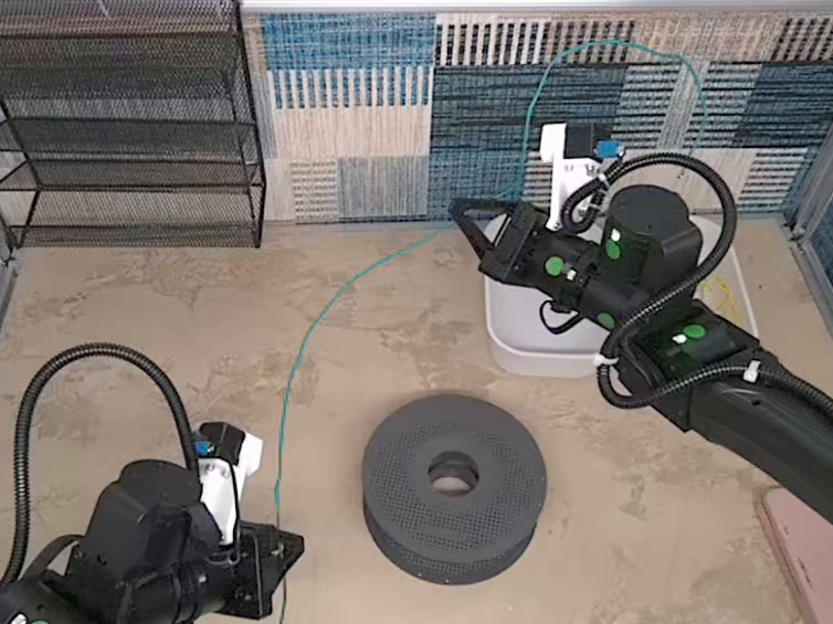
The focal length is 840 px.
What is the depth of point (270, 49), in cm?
105.8
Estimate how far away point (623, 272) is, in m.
0.63
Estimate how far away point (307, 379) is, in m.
1.06
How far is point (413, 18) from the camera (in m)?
1.03
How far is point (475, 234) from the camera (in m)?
0.75
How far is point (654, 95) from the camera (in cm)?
113.6
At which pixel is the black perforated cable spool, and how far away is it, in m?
(481, 533), 0.861 m
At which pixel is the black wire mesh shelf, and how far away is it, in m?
(84, 122), 1.127 m
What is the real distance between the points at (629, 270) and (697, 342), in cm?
7.2
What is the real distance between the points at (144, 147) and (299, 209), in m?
0.24
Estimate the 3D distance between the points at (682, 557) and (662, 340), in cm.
40.2
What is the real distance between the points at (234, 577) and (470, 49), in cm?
72.8
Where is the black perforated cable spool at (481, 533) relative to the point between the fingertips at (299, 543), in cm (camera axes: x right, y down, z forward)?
17.5, 2.6, 12.8
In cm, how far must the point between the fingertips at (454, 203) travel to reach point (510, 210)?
7.0
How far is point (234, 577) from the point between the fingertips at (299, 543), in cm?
10.6
